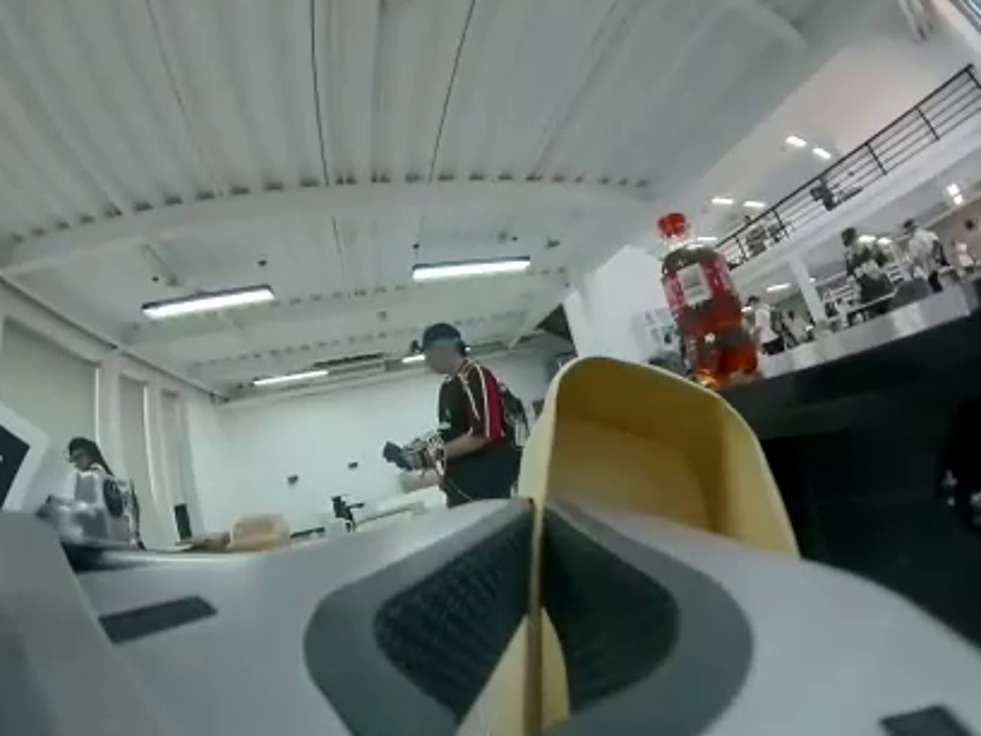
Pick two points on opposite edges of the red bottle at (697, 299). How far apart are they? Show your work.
Real span ≈ 5.9 cm
Endpoints: (669, 309), (733, 288)
Span in pixels = sqrt((733 - 669)^2 + (309 - 288)^2) = 67 px
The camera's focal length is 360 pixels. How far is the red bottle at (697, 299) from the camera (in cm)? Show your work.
Depth = focal length * real span / span in pixels = 360 * 5.9 / 67 = 31.7 cm
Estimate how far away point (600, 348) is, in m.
4.592
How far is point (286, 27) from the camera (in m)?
1.127
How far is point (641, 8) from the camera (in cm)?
154.7
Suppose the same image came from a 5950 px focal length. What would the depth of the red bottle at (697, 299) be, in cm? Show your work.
Depth = focal length * real span / span in pixels = 5950 * 5.9 / 67 = 524.0 cm
